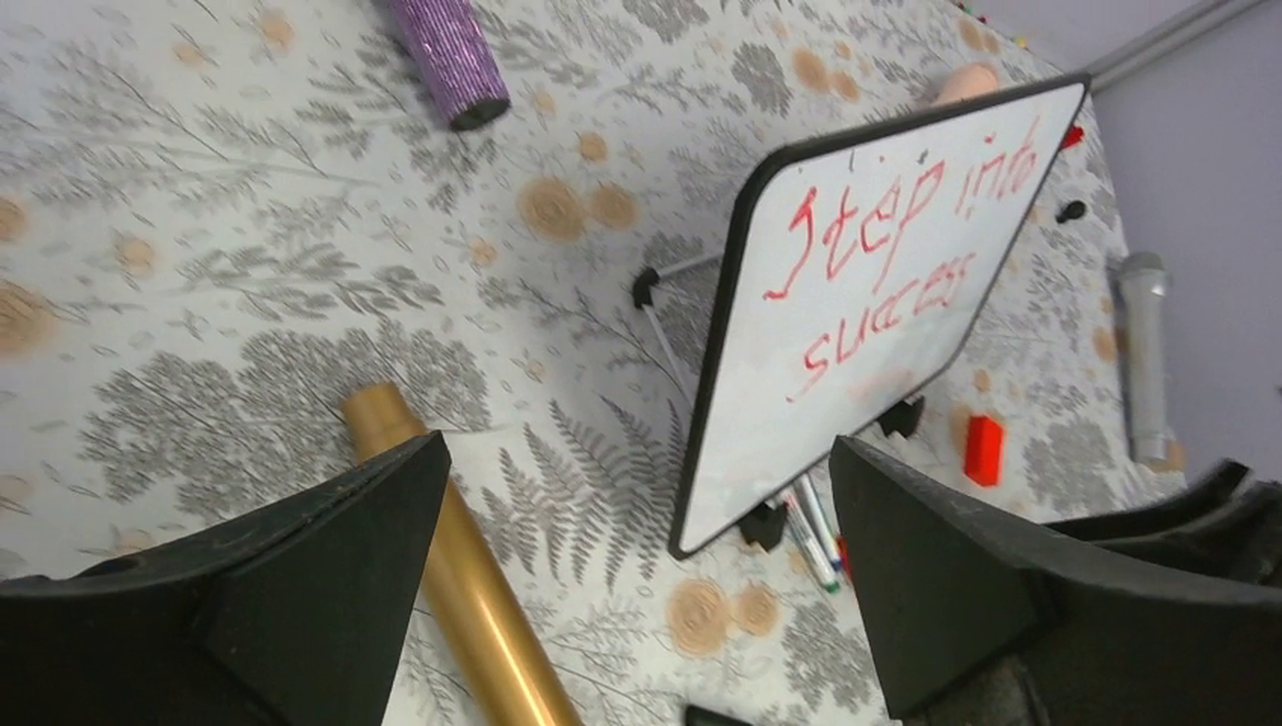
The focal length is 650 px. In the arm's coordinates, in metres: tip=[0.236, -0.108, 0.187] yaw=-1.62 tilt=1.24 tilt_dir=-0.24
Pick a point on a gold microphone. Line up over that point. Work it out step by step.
Gold microphone: at (519, 691)
Where the gripper would land: (443, 516)
Gap right in the image: about 0.030 m
Gap up in the image: about -0.071 m
Image right, in the arm's axes = (cos(yaw), sin(yaw)) = (cos(-1.62), sin(-1.62)) = (-0.049, -0.999)
Image up, in the arm's axes = (-sin(yaw), cos(yaw)) = (0.999, -0.049)
Move = gap right * image right + gap up * image up = 0.030 * (-0.049, -0.999) + (-0.071) * (0.999, -0.049) = (-0.072, -0.026) m
Target = tip + move = (0.236, -0.108) + (-0.072, -0.026) = (0.164, -0.134) m
Distance to move = sqrt((-0.072)^2 + (-0.026)^2) = 0.077 m
Lined up before moving (within 0.02 m)? 0.077 >= 0.02, so no
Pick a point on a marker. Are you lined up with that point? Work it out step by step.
Marker: at (808, 495)
Where the gripper would land: (443, 516)
Gap right in the image: about 0.216 m
Gap up in the image: about 0.024 m
Image right, in the arm's axes = (cos(yaw), sin(yaw)) = (cos(-1.62), sin(-1.62)) = (-0.049, -0.999)
Image up, in the arm's axes = (-sin(yaw), cos(yaw)) = (0.999, -0.049)
Move = gap right * image right + gap up * image up = 0.216 * (-0.049, -0.999) + 0.024 * (0.999, -0.049) = (0.013, -0.217) m
Target = tip + move = (0.236, -0.108) + (0.013, -0.217) = (0.249, -0.325) m
Distance to move = sqrt(0.013^2 + (-0.217)^2) = 0.217 m
Lined up (within 0.02 m)? 0.217 >= 0.02, so no
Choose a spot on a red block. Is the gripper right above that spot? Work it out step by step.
Red block: at (986, 434)
Where the gripper would land: (443, 516)
Gap right in the image: about 0.407 m
Gap up in the image: about 0.083 m
Image right, in the arm's axes = (cos(yaw), sin(yaw)) = (cos(-1.62), sin(-1.62)) = (-0.049, -0.999)
Image up, in the arm's axes = (-sin(yaw), cos(yaw)) = (0.999, -0.049)
Move = gap right * image right + gap up * image up = 0.407 * (-0.049, -0.999) + 0.083 * (0.999, -0.049) = (0.063, -0.411) m
Target = tip + move = (0.236, -0.108) + (0.063, -0.411) = (0.299, -0.519) m
Distance to move = sqrt(0.063^2 + (-0.411)^2) = 0.416 m
Lined up (within 0.02 m)? 0.416 >= 0.02, so no
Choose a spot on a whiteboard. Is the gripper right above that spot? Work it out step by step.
Whiteboard: at (883, 207)
Where the gripper would land: (443, 516)
Gap right in the image: about 0.133 m
Gap up in the image: about 0.122 m
Image right, in the arm's axes = (cos(yaw), sin(yaw)) = (cos(-1.62), sin(-1.62)) = (-0.049, -0.999)
Image up, in the arm's axes = (-sin(yaw), cos(yaw)) = (0.999, -0.049)
Move = gap right * image right + gap up * image up = 0.133 * (-0.049, -0.999) + 0.122 * (0.999, -0.049) = (0.115, -0.139) m
Target = tip + move = (0.236, -0.108) + (0.115, -0.139) = (0.351, -0.247) m
Distance to move = sqrt(0.115^2 + (-0.139)^2) = 0.180 m
Lined up (within 0.02 m)? 0.180 >= 0.02, so no
